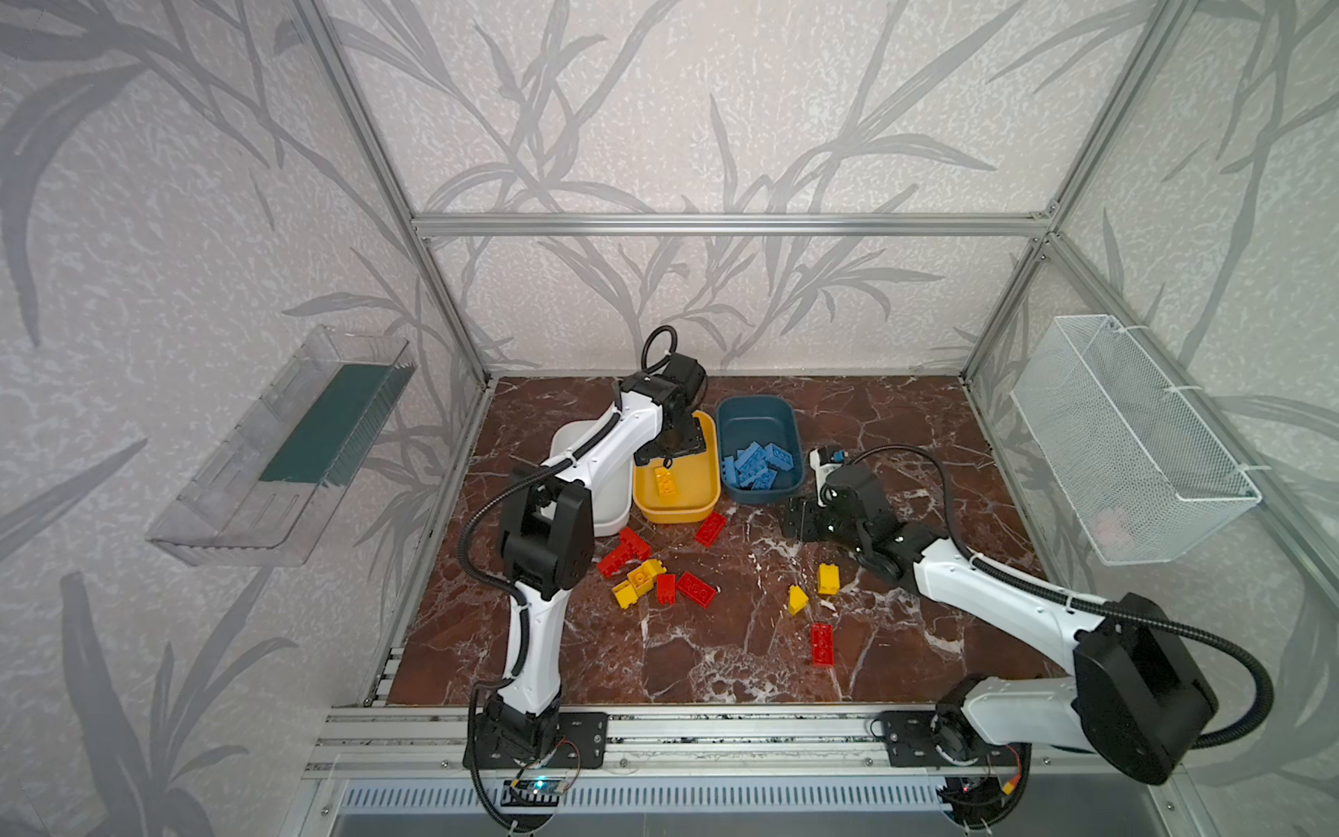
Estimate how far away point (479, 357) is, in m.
1.212
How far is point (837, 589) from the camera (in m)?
0.885
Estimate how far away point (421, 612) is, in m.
0.875
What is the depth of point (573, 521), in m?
0.530
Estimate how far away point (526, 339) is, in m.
1.193
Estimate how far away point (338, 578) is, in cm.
80.2
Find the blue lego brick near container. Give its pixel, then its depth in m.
(773, 453), 1.016 m
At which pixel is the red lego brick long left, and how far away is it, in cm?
(611, 563), 90.3 cm
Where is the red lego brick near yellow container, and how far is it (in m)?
(715, 522), 0.961 m
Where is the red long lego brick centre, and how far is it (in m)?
(690, 584), 0.889 m
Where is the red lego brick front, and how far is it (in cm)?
(820, 631), 83.6 cm
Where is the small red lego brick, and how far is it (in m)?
(667, 587), 0.876 m
